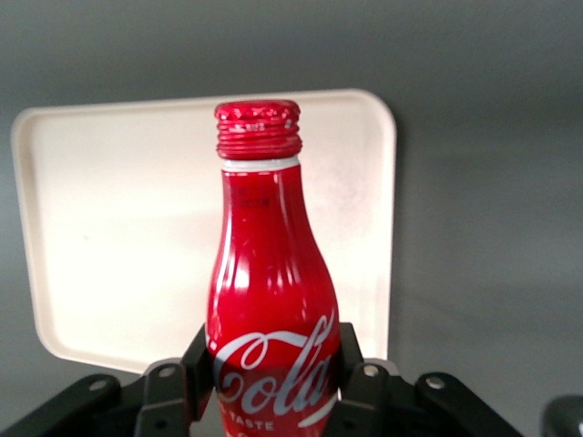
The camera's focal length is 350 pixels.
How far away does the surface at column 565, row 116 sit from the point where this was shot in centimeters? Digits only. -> 24.5
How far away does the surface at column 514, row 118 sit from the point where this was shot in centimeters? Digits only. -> 25.3
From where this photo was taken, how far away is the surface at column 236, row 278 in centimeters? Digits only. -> 10.6
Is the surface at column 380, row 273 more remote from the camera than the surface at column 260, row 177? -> yes
